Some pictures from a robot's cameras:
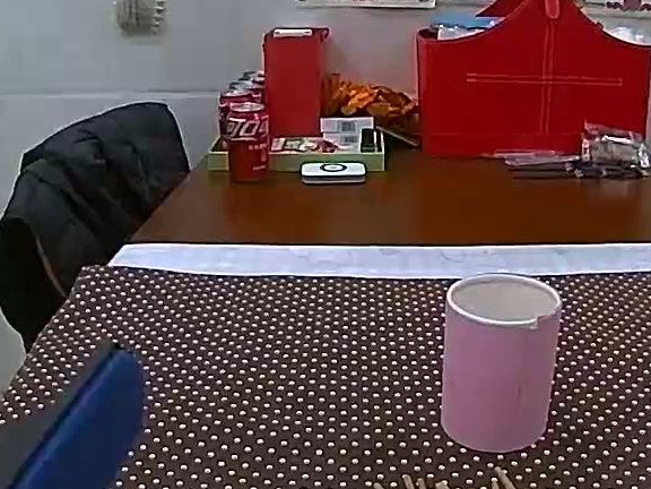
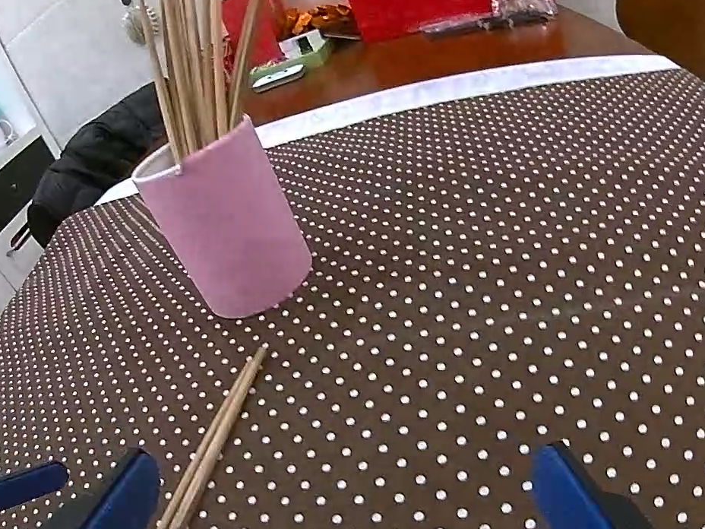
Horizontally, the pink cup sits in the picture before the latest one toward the right.
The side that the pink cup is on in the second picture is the left.
